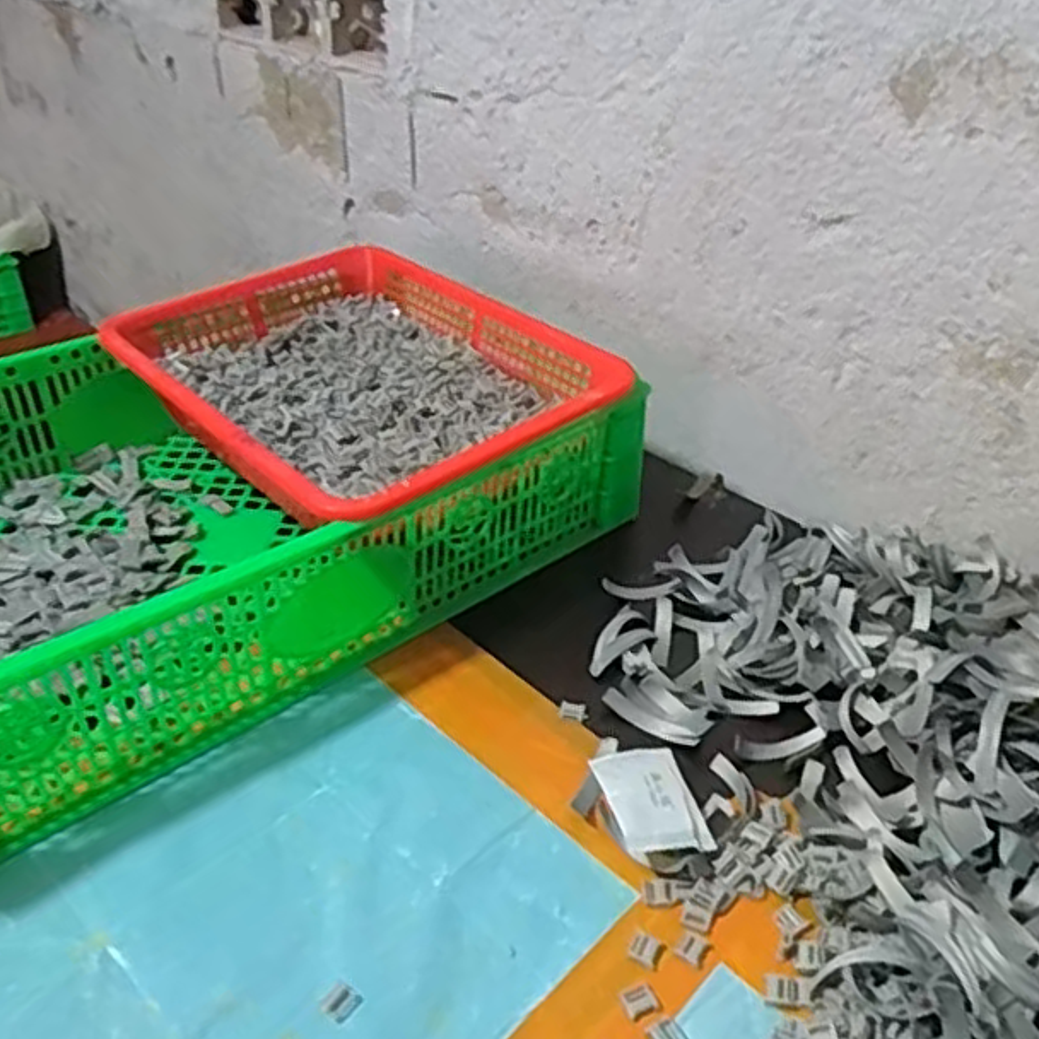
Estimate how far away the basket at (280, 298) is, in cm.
63.9
